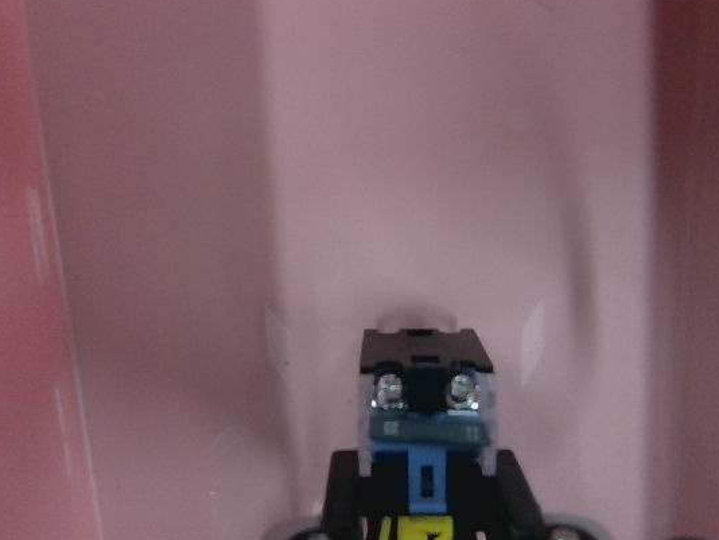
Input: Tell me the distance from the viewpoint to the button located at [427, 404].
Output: Estimated at 13.7 centimetres.
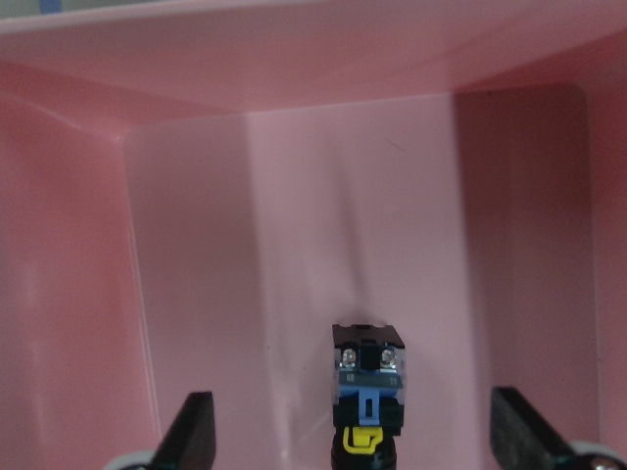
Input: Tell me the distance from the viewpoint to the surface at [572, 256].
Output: Estimated at 21.6 centimetres.
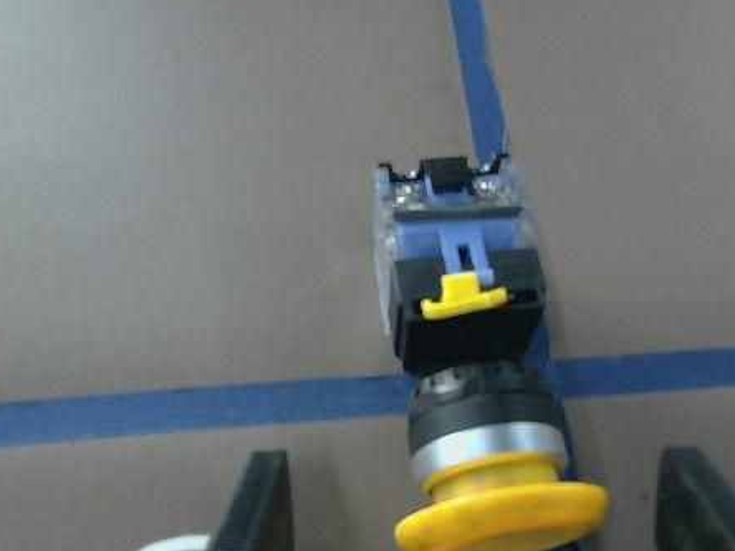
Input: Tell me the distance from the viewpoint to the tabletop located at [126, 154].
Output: Estimated at 20.5 centimetres.
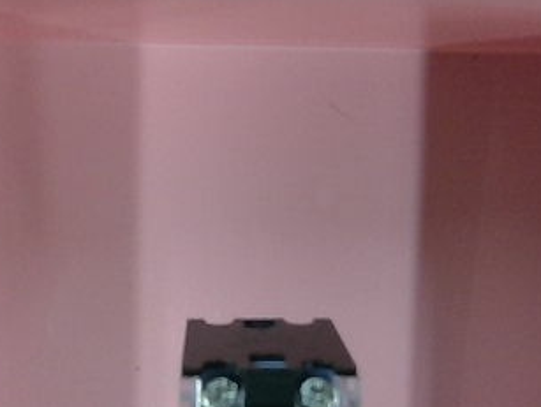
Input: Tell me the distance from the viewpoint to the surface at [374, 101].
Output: Estimated at 28.4 centimetres.
